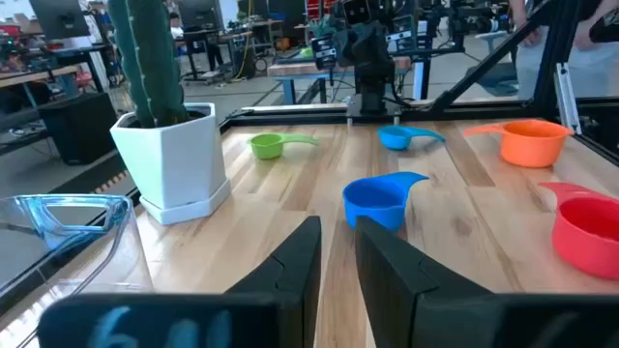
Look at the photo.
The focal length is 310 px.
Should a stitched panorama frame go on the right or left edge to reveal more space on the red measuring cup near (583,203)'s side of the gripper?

right

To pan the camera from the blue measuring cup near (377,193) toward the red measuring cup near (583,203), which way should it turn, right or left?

right

